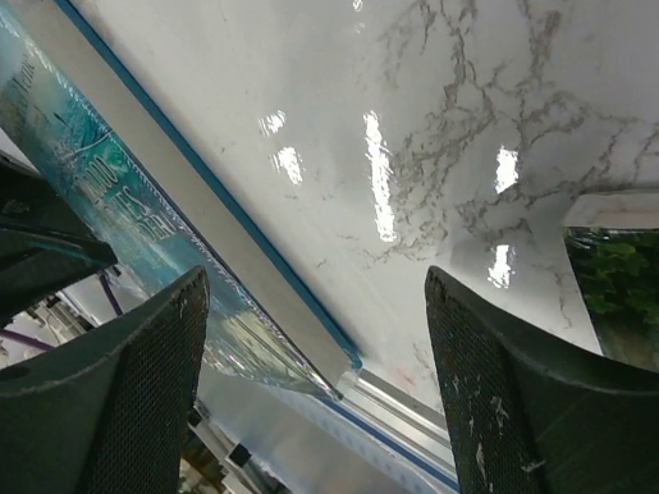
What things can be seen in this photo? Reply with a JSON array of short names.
["teal book", "white marbled surface", "object with a dark green leafy face", "black gripper fingers"]
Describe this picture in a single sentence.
A gripper's dark, ridged fingers are over a shiny white marbled surface, with a thick teal book at the left and part of a dark green, leafy-patterned object at the right edge.
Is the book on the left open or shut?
The book is shut.
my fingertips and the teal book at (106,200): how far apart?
14.8 cm
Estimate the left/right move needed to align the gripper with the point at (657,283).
right by 6.5 cm
